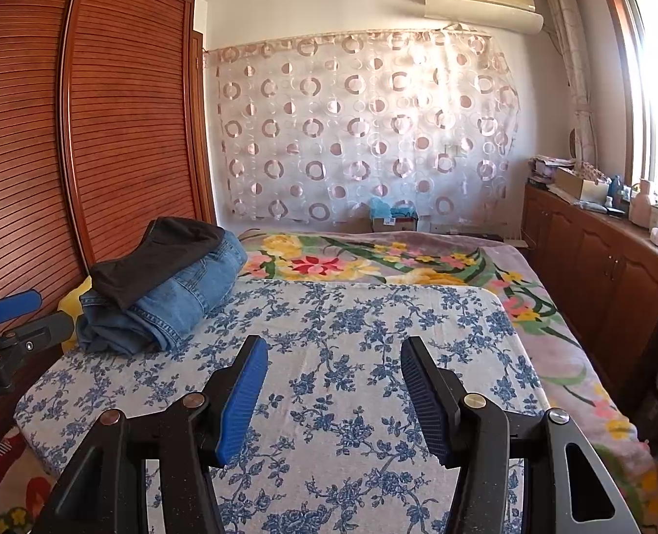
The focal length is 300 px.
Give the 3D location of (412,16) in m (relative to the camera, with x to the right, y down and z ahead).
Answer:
(0.580, -1.783, 1.555)

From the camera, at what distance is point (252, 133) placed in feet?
6.976

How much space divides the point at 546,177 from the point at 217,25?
2795 millimetres

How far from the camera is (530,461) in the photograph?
6.0 cm

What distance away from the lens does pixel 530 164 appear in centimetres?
177.2

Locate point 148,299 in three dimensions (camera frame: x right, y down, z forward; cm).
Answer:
(-26.5, 4.8, 39.0)

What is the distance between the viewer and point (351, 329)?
43.3cm

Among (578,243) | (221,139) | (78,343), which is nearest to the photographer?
(78,343)

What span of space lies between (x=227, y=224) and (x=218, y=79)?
1.249m

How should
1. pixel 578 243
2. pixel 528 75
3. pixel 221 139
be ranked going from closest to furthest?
1. pixel 578 243
2. pixel 528 75
3. pixel 221 139

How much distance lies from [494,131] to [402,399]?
2.109 metres

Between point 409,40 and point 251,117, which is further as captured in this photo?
point 251,117

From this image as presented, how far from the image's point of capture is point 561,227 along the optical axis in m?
1.406

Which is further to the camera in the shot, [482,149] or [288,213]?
[288,213]

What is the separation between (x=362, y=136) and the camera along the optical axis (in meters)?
1.997

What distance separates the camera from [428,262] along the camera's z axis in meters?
1.249

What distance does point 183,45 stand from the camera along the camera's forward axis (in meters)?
1.038

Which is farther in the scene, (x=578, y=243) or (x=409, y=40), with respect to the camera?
(x=409, y=40)

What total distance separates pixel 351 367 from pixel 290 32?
236.5 centimetres

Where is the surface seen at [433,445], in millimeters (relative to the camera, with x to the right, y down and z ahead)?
(31, 53, 75)

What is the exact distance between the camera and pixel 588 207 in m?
1.187

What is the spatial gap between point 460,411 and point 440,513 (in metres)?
0.209

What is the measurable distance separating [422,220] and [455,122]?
0.769 metres
